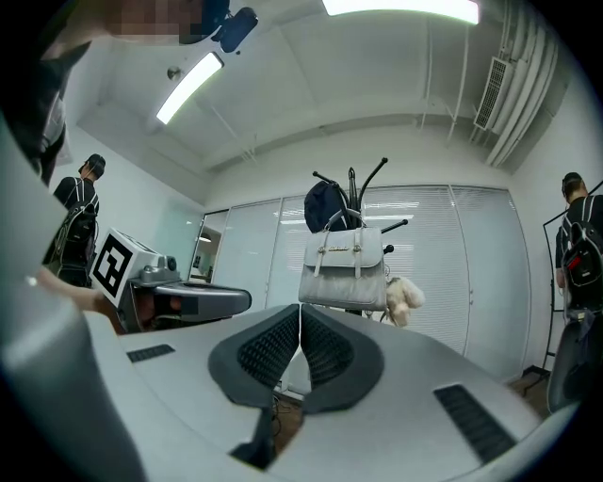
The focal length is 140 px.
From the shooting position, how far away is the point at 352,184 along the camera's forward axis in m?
0.541

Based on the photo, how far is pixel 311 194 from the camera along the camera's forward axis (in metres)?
0.467

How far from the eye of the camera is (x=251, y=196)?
2306 millimetres

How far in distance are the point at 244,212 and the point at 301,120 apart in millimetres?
1710

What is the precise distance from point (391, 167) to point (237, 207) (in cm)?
244.6

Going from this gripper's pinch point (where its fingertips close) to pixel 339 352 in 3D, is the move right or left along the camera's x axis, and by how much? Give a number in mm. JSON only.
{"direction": "right", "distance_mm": 27}

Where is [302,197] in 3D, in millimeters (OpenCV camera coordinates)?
(5, -558, 1888)

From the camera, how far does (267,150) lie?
2.486 metres

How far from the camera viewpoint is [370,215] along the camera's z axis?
4.920 feet

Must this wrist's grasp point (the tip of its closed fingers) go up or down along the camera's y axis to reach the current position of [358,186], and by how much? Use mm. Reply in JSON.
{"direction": "up", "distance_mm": 688}

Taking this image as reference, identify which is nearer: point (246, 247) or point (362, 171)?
point (362, 171)

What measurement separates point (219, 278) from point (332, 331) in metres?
2.445

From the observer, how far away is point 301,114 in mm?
1706

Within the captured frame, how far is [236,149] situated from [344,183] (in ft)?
6.872

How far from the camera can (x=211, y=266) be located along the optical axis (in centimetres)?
236.5

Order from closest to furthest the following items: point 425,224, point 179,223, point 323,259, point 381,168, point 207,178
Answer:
1. point 323,259
2. point 425,224
3. point 381,168
4. point 179,223
5. point 207,178

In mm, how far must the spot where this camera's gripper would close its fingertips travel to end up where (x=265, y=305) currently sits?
1749

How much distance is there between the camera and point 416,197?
1.338 meters

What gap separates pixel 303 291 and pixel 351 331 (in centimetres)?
27.5

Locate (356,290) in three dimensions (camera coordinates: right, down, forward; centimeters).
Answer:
(11.1, 10.7, 27.3)

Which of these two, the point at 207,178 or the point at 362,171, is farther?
the point at 207,178

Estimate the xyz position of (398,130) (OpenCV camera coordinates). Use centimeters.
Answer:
(145.5, -164.7, 161.7)

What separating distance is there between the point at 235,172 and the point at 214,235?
1400 millimetres

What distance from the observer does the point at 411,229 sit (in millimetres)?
1307

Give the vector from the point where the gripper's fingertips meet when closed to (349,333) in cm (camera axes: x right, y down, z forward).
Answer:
(3.2, -0.1, -4.0)

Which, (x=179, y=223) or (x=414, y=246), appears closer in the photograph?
(x=414, y=246)

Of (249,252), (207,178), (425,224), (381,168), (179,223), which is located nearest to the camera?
(425,224)
